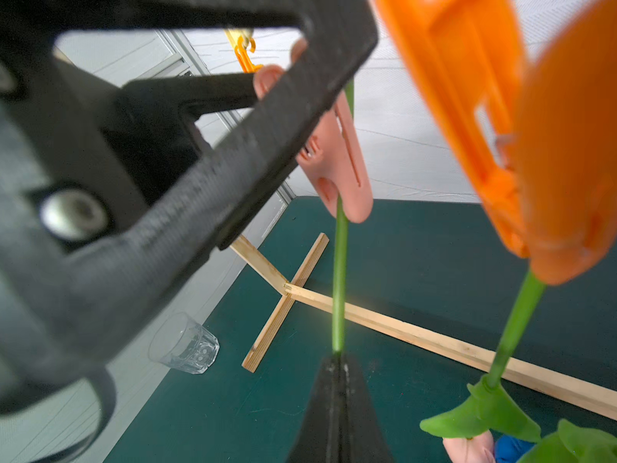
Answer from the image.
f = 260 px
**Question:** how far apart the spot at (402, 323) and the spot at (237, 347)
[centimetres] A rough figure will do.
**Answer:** 33 cm

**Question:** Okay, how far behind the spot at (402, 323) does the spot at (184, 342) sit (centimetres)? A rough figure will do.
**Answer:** 15 cm

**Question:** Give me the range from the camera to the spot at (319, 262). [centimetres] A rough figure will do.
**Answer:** 56 cm

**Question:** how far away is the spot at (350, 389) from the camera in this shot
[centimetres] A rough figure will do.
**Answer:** 8 cm

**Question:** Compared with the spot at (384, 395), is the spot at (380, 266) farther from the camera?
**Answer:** yep

